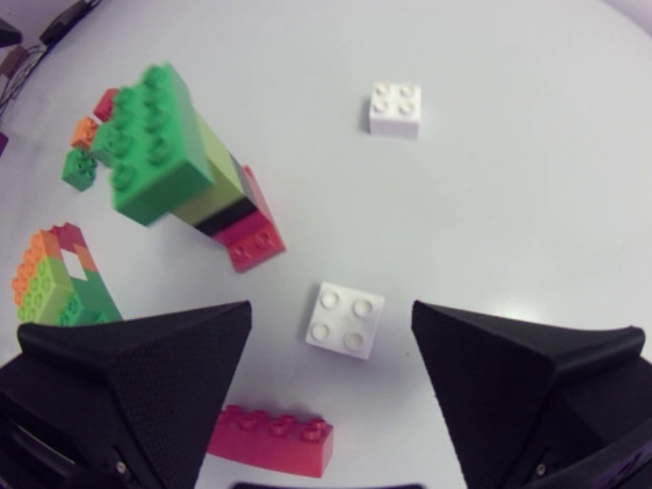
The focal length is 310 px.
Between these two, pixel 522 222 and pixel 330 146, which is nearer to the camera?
pixel 522 222

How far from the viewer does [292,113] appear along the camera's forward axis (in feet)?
0.684

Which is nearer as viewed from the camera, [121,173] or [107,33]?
[121,173]

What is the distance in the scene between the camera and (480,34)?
206mm

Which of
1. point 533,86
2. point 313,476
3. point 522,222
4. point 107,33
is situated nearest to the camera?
point 313,476

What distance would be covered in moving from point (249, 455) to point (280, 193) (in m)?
0.151

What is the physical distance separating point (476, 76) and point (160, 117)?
0.718 ft

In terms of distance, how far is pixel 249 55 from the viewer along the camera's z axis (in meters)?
0.241

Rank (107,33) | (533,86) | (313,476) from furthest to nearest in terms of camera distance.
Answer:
(107,33) → (533,86) → (313,476)

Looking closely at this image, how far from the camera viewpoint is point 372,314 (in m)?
0.141

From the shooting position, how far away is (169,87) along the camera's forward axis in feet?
0.309

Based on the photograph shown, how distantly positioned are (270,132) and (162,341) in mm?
177

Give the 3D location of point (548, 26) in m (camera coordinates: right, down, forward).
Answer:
(0.233, -0.226, 0.199)

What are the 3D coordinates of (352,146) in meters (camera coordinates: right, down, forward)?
(0.017, -0.063, 0.191)

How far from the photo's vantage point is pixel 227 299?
0.581 feet

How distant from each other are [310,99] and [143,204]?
0.161m

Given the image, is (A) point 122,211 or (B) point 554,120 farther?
(B) point 554,120

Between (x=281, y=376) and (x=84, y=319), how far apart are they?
0.139 m

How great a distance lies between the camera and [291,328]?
0.165 m

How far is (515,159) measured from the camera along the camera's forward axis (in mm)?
168

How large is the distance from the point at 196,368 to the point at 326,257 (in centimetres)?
10.7

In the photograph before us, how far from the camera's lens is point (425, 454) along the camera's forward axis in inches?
5.19

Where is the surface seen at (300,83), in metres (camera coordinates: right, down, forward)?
(-0.020, -0.125, 0.217)
